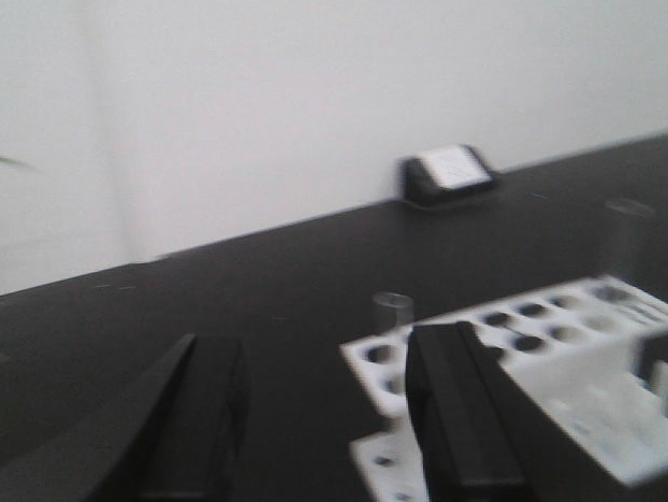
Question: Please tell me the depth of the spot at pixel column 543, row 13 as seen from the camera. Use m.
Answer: ~0.936 metres

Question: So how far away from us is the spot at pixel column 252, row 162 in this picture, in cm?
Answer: ~80.7 centimetres

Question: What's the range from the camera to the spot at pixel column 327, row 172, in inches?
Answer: ~34.2 inches

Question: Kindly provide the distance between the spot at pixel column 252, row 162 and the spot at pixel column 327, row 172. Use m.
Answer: ~0.128 metres

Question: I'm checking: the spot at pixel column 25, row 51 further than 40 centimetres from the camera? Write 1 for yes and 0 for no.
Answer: 1

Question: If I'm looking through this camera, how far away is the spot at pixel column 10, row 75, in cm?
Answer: ~63.7 centimetres

